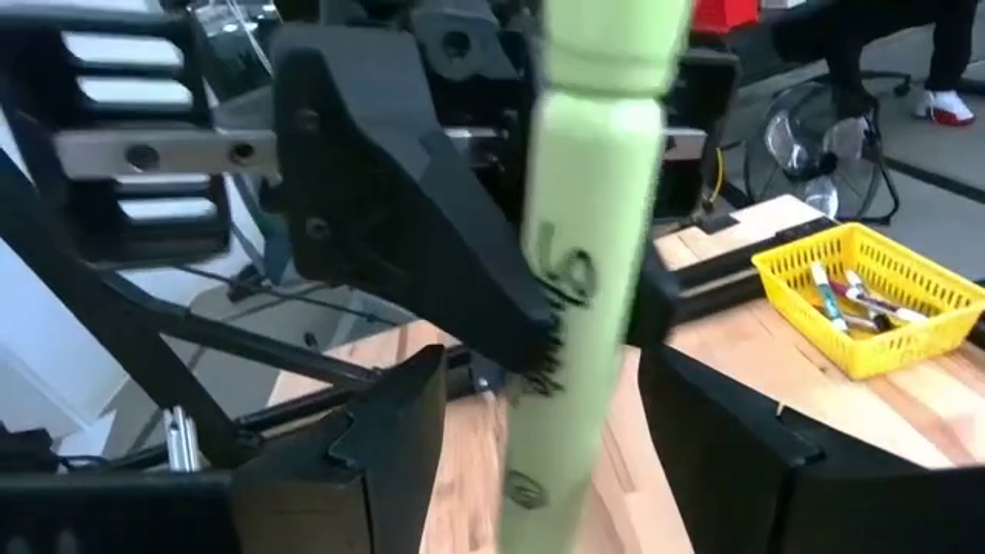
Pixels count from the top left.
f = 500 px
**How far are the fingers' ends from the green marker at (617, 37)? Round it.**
0.07 metres

